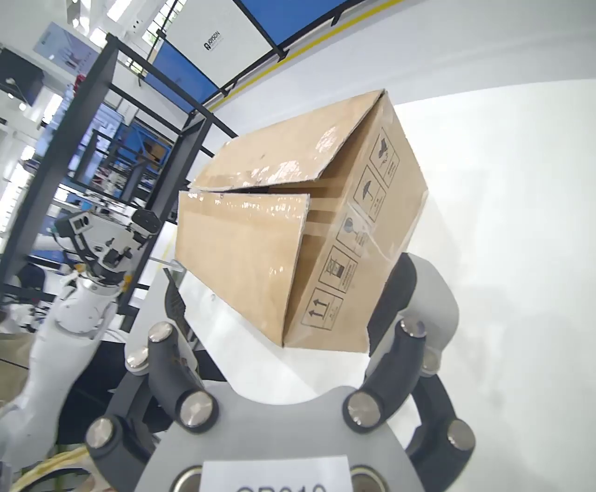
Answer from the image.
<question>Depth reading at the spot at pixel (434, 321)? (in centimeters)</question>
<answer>Roughly 7.5 centimeters.</answer>
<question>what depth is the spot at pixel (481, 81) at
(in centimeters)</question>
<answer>Roughly 103.6 centimeters.</answer>
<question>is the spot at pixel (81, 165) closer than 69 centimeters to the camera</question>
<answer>No.</answer>
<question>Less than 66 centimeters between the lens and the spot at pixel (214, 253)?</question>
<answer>Yes.</answer>
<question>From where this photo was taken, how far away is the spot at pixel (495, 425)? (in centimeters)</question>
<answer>Roughly 18.3 centimeters.</answer>
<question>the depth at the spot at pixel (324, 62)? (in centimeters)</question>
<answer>Roughly 213.5 centimeters.</answer>
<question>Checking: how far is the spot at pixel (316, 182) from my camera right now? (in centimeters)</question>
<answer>Roughly 22.0 centimeters.</answer>
